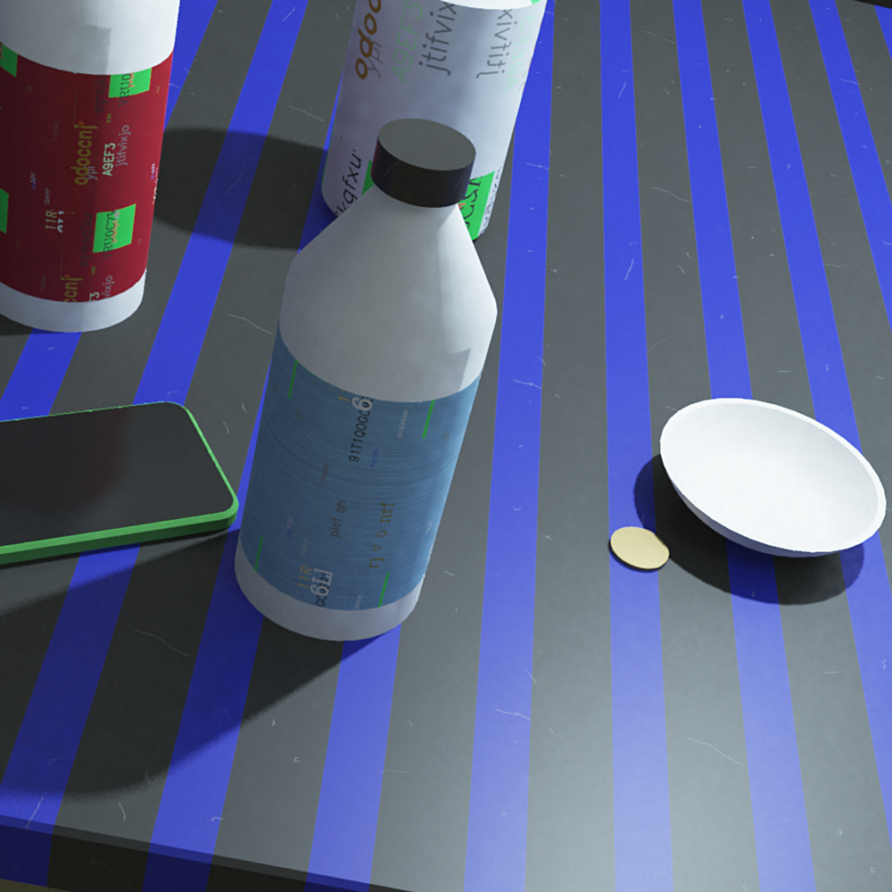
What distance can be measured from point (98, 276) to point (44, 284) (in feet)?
0.071

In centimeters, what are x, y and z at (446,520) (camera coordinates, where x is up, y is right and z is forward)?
(-2.9, 0.0, 66.5)

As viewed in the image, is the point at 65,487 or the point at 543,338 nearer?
the point at 65,487

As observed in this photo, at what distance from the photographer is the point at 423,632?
61.5cm

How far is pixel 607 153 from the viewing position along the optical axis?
0.926 m

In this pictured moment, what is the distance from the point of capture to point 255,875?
1.718 ft

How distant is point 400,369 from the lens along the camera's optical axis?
1.738 ft

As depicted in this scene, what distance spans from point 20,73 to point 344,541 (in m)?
0.219

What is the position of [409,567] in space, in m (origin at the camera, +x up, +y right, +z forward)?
(-0.042, -0.012, 0.595)

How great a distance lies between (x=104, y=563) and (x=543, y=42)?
1.726ft

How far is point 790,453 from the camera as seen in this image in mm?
731

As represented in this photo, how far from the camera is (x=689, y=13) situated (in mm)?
1096

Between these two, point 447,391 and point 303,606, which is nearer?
point 447,391

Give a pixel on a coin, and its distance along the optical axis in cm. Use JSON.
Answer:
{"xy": [639, 549], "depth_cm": 67.3}

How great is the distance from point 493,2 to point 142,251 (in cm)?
18.1

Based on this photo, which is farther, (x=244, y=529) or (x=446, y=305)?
(x=244, y=529)

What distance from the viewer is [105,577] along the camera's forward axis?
1.977ft

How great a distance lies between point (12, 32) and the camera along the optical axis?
2.071ft
